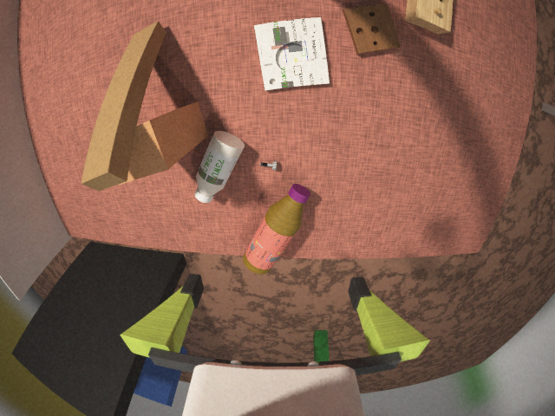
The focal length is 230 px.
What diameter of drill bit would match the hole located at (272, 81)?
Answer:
0.9 cm
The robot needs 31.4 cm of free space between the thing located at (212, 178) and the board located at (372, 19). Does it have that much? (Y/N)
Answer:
N
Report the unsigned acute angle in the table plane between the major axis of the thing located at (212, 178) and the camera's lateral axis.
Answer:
61°
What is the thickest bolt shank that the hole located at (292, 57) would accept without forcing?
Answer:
4.3 cm
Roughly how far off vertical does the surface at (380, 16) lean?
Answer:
90°
